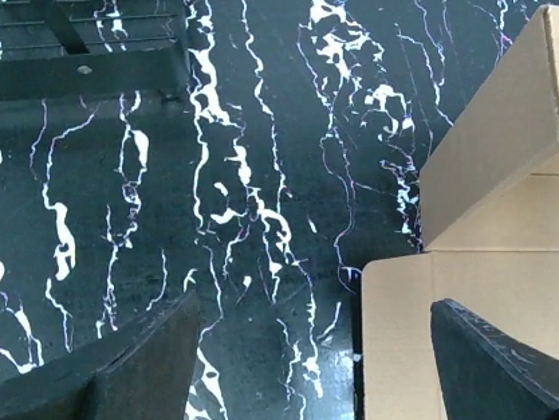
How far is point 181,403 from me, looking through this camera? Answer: 12.8 centimeters
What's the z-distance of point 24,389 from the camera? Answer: 8.0 centimeters
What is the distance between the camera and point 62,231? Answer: 36.3 centimeters
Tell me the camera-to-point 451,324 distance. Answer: 12.5 centimeters
